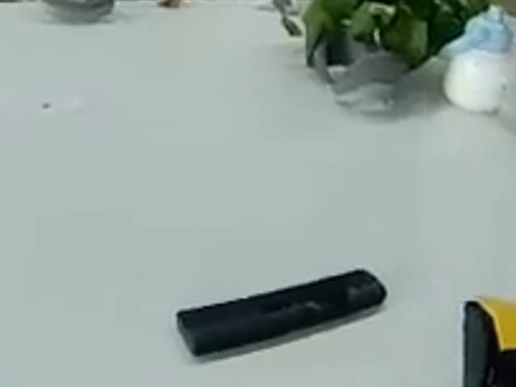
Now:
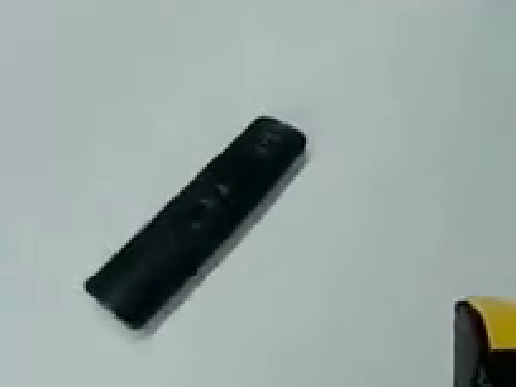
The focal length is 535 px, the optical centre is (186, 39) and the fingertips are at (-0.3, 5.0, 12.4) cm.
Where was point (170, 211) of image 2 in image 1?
[260, 299]
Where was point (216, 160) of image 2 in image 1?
[312, 283]
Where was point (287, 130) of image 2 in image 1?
[376, 285]
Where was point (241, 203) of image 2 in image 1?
[319, 316]
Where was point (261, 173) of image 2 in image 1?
[345, 305]
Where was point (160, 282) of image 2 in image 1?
[231, 337]
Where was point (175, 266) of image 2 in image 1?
[247, 332]
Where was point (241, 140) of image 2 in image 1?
[338, 278]
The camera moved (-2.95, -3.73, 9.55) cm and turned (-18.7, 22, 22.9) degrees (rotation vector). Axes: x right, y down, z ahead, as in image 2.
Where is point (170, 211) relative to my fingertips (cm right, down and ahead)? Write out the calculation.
Match in image 1: (260, 299)
Lens distortion: too large to triangulate
Estimated depth ≈ 27.3 cm
Right of the camera ≈ -0.9 cm
Down from the camera ≈ 9.1 cm
From the fingertips = (right, down, depth) - fingertips = (-0.9, 9.1, 27.3) - (-0.3, 5.0, 12.4) = (-0.6, 4.1, 14.9) cm
Between the fingers? no
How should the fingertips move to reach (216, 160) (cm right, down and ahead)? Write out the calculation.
Match in image 1: (312, 283)
Lens distortion: too large to triangulate
Estimated depth ≈ 30.0 cm
Right of the camera = (x - centre x) · depth / focal length = (216 - 186) · 30.0 / 535 = 1.7 cm
Down from the camera = (y - centre y) · depth / focal length = (160 - 39) · 30.0 / 535 = 6.8 cm
From the fingertips = (right, down, depth) - fingertips = (1.7, 6.8, 30.0) - (-0.3, 5.0, 12.4) = (2.0, 1.8, 17.6) cm
Between the fingers? no
